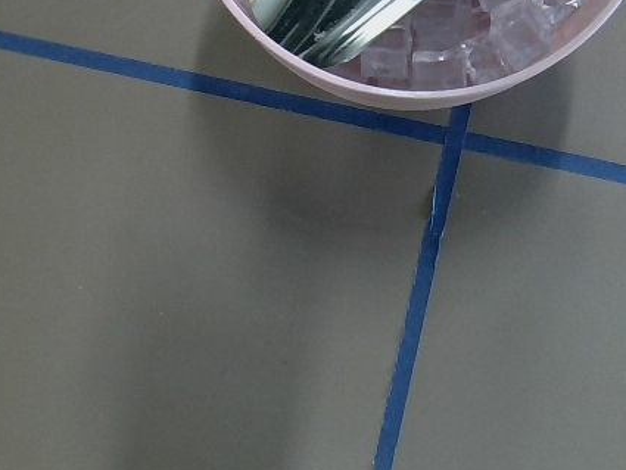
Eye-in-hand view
The spot at pixel (x=255, y=307) sits 36.7 cm from the camera.
From where the picture was taken, the spot at pixel (x=261, y=273) is about 36.9 cm away.
The range from the camera to the spot at pixel (x=130, y=407) is 36.5 cm.
